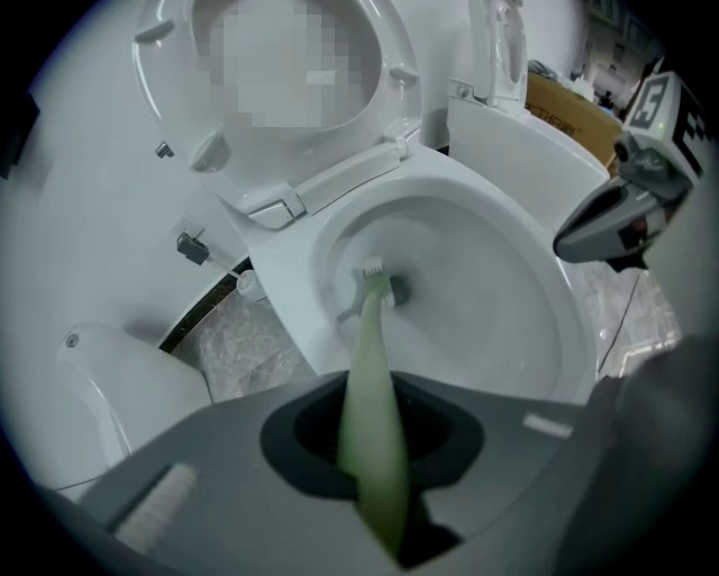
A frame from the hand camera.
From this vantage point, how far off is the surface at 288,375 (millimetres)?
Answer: Around 531 mm
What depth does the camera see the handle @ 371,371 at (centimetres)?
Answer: Around 8.9 cm
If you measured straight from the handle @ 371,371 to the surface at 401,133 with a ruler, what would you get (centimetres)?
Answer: Around 32.4 cm
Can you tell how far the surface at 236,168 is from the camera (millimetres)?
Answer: Around 151 mm
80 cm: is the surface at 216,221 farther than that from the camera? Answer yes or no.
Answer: No
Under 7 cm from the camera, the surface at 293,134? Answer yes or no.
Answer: No
